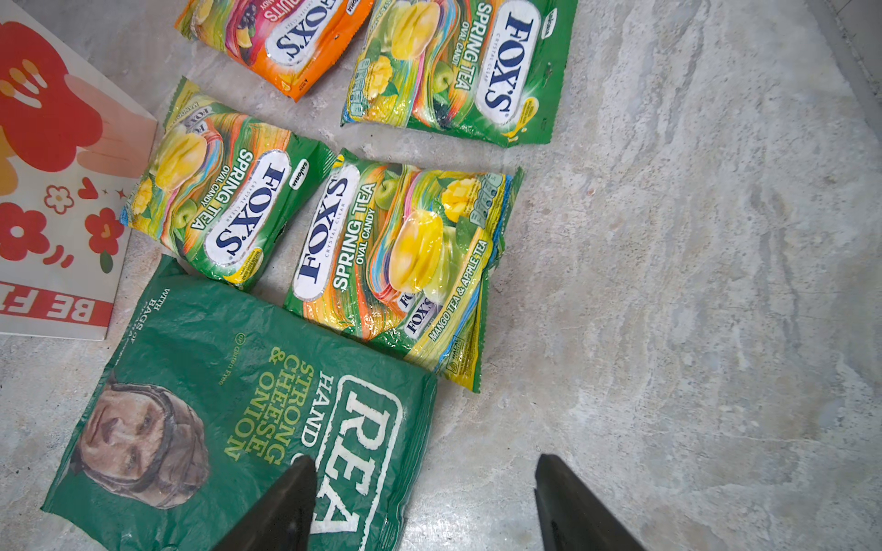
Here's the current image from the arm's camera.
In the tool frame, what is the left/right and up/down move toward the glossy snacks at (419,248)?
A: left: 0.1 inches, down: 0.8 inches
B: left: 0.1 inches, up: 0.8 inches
B
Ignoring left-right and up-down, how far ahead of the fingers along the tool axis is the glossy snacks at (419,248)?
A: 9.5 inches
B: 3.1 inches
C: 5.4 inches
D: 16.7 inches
C
